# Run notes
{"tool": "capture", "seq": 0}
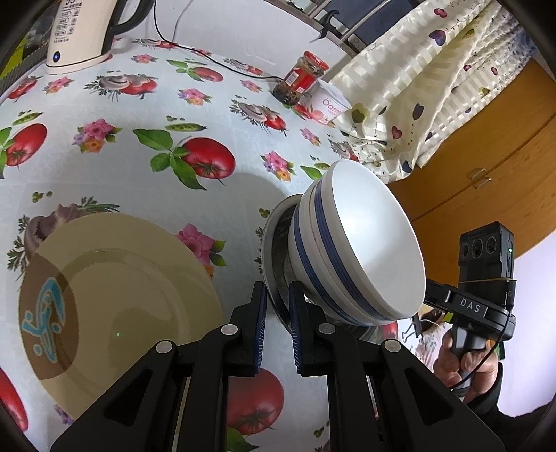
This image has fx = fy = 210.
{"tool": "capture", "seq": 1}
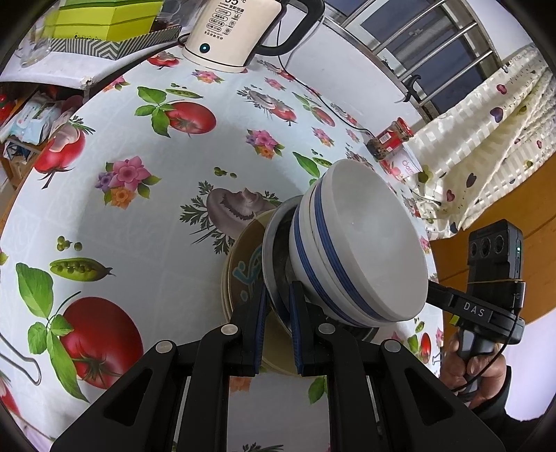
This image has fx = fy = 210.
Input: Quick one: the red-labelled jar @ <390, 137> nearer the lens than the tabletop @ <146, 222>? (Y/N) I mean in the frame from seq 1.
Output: N
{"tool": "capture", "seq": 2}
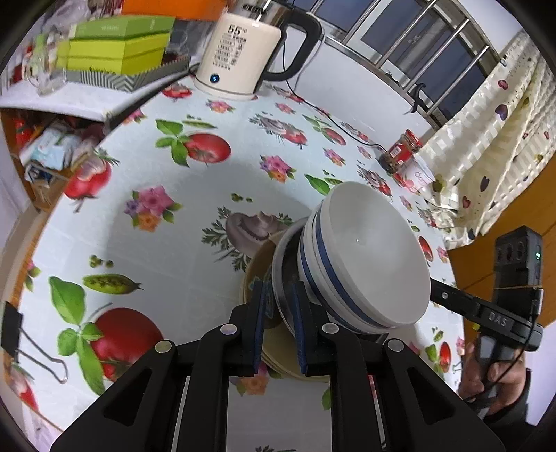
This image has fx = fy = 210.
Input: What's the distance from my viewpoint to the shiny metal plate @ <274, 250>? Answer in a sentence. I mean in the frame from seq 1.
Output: It's about 13.3 cm away.
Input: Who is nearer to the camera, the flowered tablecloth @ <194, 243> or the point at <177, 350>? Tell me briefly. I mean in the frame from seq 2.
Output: The point at <177, 350>, it seems.
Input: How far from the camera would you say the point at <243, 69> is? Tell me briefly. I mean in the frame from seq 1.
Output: Roughly 34.6 cm.
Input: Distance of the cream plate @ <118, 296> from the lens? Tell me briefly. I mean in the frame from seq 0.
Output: 10.8 cm or so.
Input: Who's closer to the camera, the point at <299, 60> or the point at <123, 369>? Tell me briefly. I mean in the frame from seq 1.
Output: The point at <123, 369>, I think.
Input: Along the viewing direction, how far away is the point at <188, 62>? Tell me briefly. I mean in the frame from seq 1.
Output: Depth: 27.1 cm.
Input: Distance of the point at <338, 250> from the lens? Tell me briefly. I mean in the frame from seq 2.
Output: Roughly 10.2 cm from the viewpoint.
